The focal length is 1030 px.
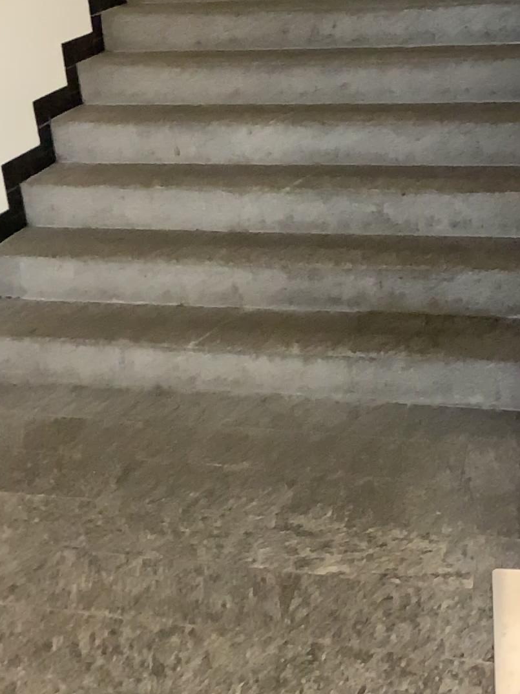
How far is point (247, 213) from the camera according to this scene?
355 cm

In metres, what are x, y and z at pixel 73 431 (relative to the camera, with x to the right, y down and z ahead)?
(-0.54, 0.24, 3.07)

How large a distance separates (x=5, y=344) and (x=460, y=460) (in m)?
1.53

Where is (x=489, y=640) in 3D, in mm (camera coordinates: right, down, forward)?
(468, 593, 2127)

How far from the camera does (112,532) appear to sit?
2.58m

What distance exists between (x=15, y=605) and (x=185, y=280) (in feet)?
4.37

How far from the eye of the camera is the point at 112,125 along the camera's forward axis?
3.98 m

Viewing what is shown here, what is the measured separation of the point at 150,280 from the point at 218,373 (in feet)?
1.47

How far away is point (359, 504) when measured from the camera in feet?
8.54

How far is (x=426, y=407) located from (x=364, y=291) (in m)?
0.47

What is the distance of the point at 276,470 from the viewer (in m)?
2.77

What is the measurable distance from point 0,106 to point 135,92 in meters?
0.65

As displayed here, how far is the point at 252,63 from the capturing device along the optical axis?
13.5 feet

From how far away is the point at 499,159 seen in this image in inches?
136

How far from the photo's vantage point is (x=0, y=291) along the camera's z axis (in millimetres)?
3514

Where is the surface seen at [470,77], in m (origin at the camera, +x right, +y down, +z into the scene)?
(0.79, -1.01, 3.77)

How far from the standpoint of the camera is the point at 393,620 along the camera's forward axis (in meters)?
2.21
